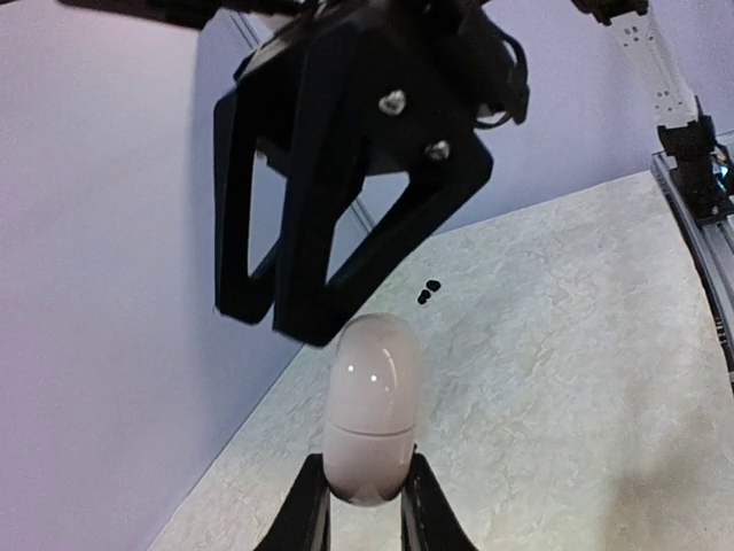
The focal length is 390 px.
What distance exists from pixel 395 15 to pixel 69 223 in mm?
643

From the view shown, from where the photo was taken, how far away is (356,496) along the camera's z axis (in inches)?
3.06

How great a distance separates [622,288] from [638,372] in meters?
0.143

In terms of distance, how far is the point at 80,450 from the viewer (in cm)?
43.9

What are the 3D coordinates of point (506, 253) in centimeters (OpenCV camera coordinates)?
(25.2, -3.1, 65.9)

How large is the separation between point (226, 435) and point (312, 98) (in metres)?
0.689

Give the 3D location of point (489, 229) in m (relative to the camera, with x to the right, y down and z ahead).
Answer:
(0.260, -0.086, 0.780)

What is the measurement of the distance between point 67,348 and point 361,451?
0.601m

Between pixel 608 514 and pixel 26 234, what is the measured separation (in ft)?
2.574

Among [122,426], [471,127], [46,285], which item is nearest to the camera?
[471,127]

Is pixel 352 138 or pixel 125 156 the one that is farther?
pixel 125 156

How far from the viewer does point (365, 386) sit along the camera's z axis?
0.278 feet

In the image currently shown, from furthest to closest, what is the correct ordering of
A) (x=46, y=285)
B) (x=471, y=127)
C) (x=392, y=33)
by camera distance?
(x=46, y=285), (x=471, y=127), (x=392, y=33)

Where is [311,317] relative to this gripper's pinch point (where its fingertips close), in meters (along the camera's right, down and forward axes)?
(-0.014, -0.041, 0.005)

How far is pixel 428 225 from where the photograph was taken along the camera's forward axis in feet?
0.365

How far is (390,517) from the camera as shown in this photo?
33.6cm

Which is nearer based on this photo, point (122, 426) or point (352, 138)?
point (352, 138)

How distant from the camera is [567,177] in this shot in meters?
0.743

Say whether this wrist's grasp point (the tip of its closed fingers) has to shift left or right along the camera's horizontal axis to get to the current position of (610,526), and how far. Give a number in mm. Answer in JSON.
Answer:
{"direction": "right", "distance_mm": 187}

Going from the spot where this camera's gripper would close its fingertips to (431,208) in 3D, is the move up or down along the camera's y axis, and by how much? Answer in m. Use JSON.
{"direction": "up", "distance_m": 0.071}

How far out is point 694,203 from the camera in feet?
1.396

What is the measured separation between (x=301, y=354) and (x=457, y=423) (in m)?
0.426

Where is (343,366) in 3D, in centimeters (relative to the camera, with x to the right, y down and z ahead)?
(-0.5, 2.3, 9.0)

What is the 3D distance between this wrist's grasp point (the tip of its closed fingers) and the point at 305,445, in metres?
0.460

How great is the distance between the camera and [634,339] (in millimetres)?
344

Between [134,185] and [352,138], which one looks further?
[134,185]

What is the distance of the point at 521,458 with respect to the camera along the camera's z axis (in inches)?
12.47
